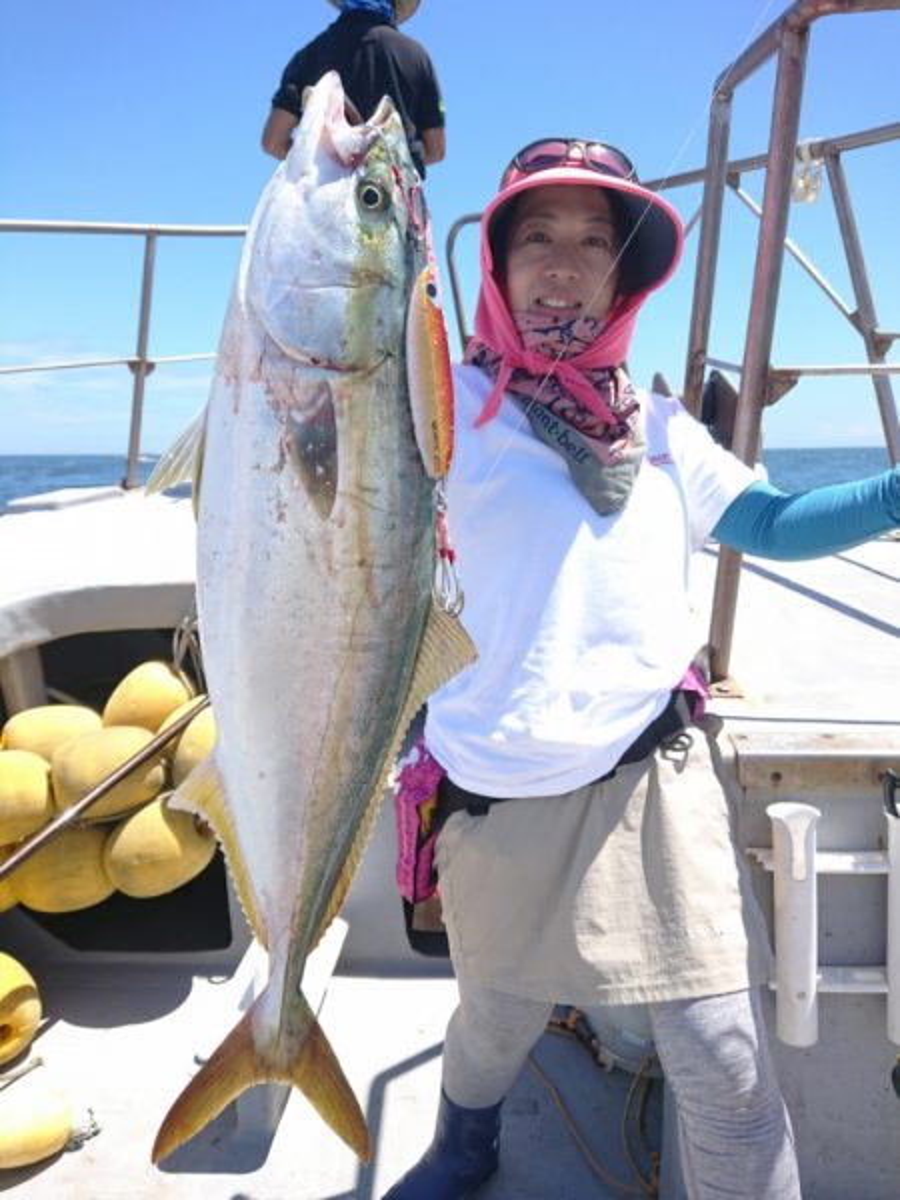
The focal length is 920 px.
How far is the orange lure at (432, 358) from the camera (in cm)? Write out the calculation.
Endpoints: (420, 269), (438, 481)
Real size ≈ 30.3 cm
Size in pixels = √((438 - 420)² + (481 - 269)²) = 213 px
Distance = focal length · real size / size in pixels = 920 · 30.3 / 213 = 130.9 cm
